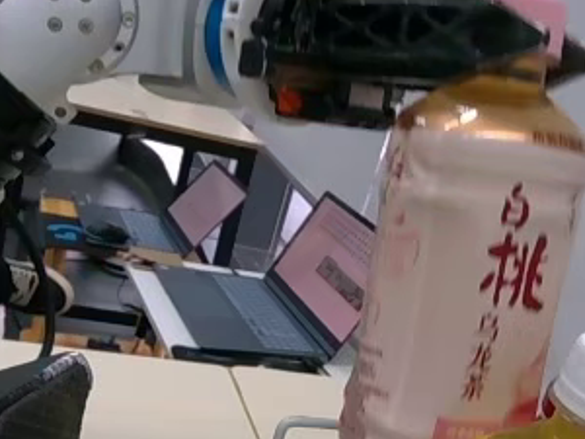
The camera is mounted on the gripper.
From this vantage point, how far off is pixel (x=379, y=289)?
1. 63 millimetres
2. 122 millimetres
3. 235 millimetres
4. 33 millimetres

3. 235 millimetres

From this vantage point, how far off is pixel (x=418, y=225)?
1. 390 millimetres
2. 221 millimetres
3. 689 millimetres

2. 221 millimetres

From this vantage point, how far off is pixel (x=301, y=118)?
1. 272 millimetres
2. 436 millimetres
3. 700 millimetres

1. 272 millimetres

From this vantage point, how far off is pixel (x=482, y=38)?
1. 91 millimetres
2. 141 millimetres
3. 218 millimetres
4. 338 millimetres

3. 218 millimetres

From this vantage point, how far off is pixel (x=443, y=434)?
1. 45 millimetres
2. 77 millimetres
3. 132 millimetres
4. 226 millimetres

4. 226 millimetres

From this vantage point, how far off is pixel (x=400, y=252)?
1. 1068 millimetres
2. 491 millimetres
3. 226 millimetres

3. 226 millimetres

